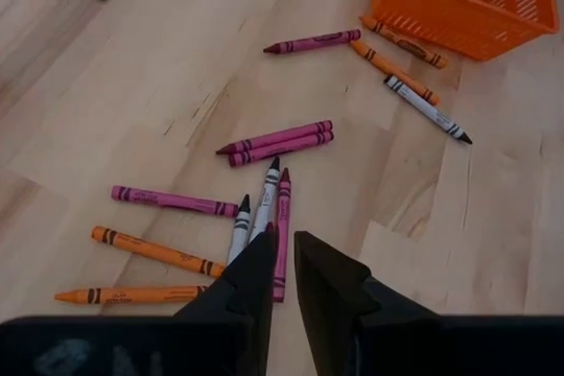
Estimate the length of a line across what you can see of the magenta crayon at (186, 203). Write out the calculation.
Real span ≈ 7.9 cm
Opposite edges: (112, 192), (237, 211)
Span in pixels = √((237 − 112)² + (211 − 192)²) = 126 px
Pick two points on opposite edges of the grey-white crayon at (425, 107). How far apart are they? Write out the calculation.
Real span ≈ 9.2 cm
Opposite edges: (387, 77), (471, 143)
Span in pixels = √((471 − 387)² + (143 − 77)²) = 107 px
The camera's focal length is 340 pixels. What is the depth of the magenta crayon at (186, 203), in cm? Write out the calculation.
Depth = focal length × real span ÷ span in pixels = 340 × 7.9 ÷ 126 = 21.3 cm
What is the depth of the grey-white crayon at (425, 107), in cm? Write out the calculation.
Depth = focal length × real span ÷ span in pixels = 340 × 9.2 ÷ 107 = 29.2 cm
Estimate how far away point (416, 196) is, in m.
0.26
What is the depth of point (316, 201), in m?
0.24
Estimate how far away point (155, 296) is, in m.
0.20
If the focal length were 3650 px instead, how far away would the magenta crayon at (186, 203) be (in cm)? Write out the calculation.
Depth = focal length × real span ÷ span in pixels = 3650 × 7.9 ÷ 126 = 228.8 cm
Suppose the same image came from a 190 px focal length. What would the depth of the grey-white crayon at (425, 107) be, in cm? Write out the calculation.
Depth = focal length × real span ÷ span in pixels = 190 × 9.2 ÷ 107 = 16.3 cm
